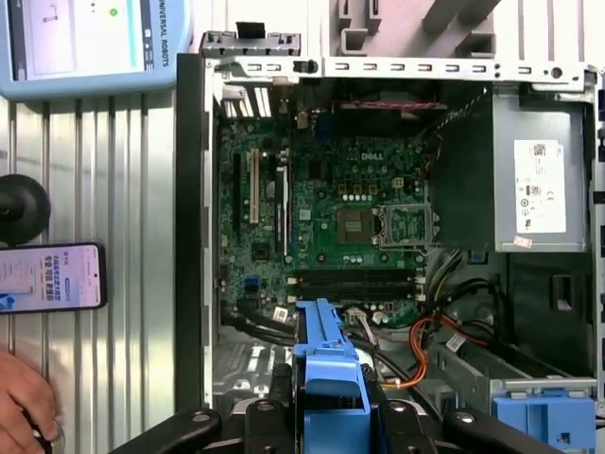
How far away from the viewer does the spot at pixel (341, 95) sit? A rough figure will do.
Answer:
About 326 mm.
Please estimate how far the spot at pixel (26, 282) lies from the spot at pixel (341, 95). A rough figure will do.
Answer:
Approximately 417 mm.
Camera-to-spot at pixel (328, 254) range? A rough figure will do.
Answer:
The spot at pixel (328, 254) sits about 444 mm away.
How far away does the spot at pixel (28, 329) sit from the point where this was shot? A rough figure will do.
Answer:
Maybe 447 mm.
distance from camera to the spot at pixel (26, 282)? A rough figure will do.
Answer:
Estimated at 436 mm.
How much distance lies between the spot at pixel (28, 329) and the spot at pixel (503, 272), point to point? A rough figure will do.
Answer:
Roughly 584 mm in a straight line.
